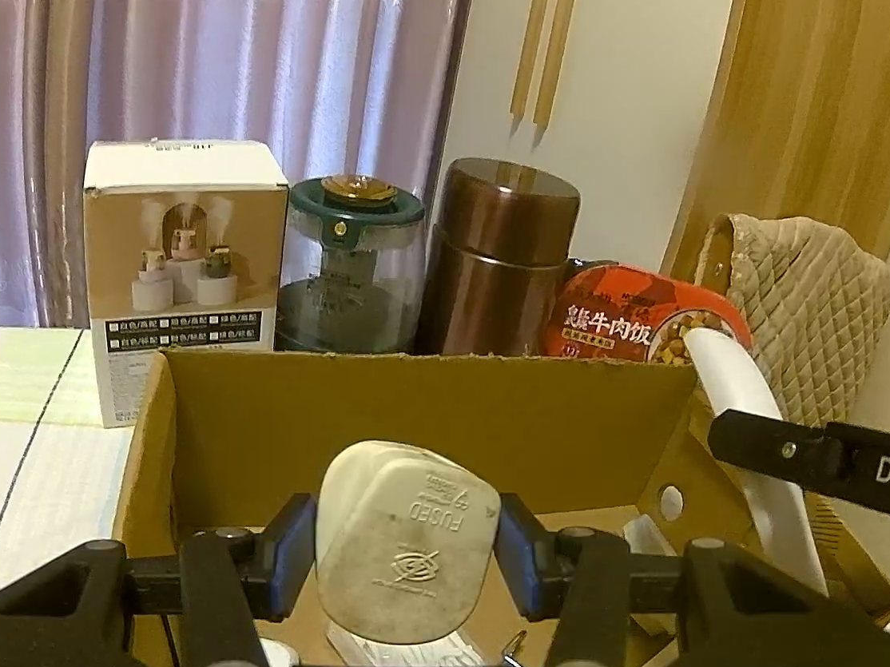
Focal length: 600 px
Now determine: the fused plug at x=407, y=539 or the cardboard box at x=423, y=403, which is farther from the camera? the cardboard box
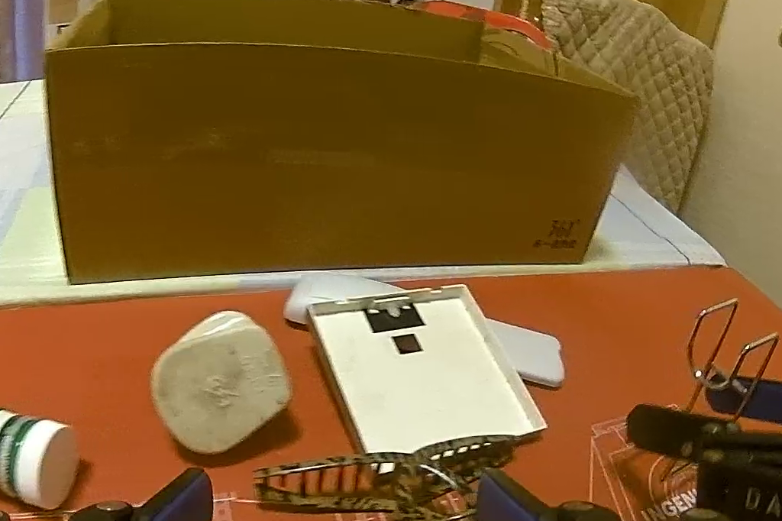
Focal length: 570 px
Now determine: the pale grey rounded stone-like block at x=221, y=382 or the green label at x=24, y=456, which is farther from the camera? the pale grey rounded stone-like block
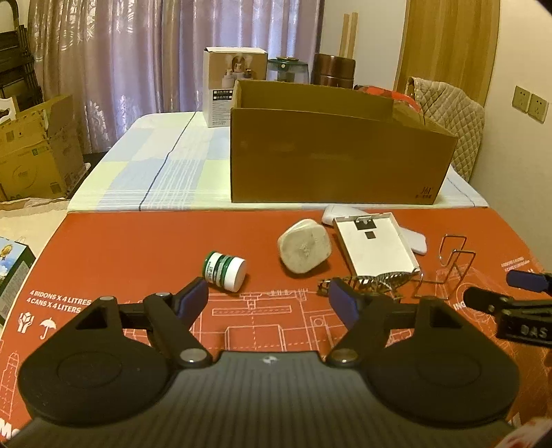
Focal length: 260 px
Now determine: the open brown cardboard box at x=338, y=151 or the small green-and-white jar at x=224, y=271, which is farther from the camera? the open brown cardboard box
